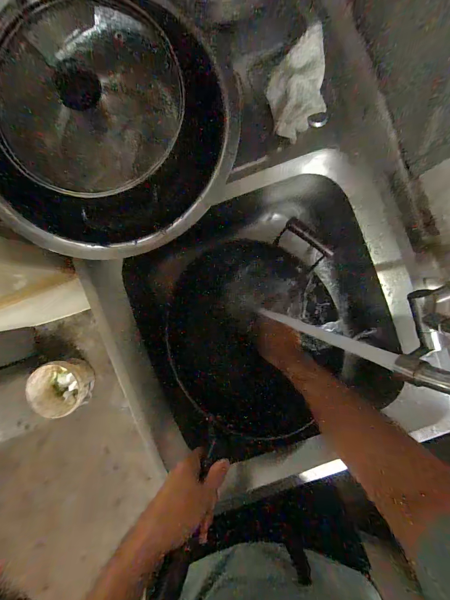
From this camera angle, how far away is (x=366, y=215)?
45.1cm

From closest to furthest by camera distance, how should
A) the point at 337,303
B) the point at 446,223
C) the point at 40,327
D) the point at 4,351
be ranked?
the point at 446,223, the point at 337,303, the point at 4,351, the point at 40,327

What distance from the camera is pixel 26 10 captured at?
32.5 centimetres

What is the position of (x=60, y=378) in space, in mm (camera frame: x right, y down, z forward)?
(-679, 326, 1168)

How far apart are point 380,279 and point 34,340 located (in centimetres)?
134.2

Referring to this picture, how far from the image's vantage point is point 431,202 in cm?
40.1

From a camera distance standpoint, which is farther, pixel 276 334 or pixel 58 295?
pixel 58 295

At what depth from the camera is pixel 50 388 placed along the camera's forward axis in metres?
1.154

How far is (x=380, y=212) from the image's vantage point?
0.439 meters

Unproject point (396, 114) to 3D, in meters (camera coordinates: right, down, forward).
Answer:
(0.253, -0.274, 0.416)

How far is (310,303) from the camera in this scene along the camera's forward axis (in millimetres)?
547

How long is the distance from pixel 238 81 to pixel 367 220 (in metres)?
0.292

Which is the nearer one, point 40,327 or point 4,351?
point 4,351

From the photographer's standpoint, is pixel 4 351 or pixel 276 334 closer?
pixel 276 334

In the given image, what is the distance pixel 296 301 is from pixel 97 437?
1174 millimetres

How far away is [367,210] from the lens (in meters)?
0.448

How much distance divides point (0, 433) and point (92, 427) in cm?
36.5

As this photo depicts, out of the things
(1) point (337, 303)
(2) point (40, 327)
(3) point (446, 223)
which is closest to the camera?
(3) point (446, 223)

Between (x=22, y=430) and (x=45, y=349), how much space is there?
344 mm

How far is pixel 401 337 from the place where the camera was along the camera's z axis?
459 mm

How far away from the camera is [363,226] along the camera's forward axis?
45.9cm

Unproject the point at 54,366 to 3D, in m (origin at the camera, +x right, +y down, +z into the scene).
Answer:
(-0.696, 0.273, 1.152)

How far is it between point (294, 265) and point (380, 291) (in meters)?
0.160
